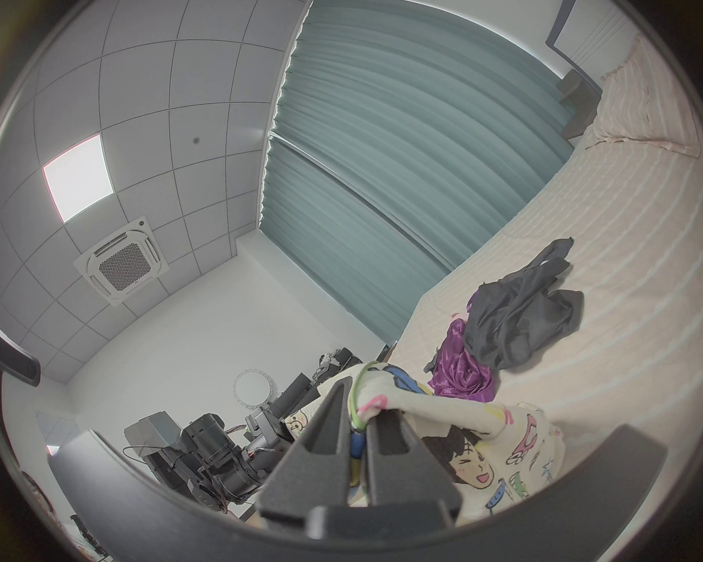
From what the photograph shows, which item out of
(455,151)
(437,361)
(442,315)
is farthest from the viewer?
(455,151)

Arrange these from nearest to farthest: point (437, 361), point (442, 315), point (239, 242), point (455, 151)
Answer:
point (437, 361)
point (442, 315)
point (455, 151)
point (239, 242)

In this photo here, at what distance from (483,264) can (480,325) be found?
644mm

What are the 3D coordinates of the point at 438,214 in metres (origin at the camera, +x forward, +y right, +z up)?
(1.444, 0.718, 0.544)

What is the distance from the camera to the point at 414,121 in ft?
3.728

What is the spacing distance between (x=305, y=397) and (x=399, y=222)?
2.129 metres

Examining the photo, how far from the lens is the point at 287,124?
1.706m

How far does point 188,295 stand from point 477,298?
11.066 ft

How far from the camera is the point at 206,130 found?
127.6 centimetres

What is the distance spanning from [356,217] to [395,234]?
448 mm

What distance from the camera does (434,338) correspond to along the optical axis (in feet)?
2.731

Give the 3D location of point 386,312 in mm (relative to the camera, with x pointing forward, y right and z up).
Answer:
(2431, 446, -412)

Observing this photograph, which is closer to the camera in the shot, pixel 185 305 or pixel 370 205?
pixel 370 205

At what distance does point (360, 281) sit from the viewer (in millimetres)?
2378

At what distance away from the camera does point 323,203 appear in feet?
6.722

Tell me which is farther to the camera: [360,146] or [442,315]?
[360,146]

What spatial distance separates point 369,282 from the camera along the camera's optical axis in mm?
2311

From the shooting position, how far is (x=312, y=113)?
1497 mm

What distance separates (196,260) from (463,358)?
321.8cm

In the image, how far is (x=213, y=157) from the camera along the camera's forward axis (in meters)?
1.561

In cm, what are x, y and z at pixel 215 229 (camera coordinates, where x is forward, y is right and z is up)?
(230.2, -190.6, 71.7)

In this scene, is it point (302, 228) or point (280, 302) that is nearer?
point (302, 228)

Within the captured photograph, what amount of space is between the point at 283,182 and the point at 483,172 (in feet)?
7.193
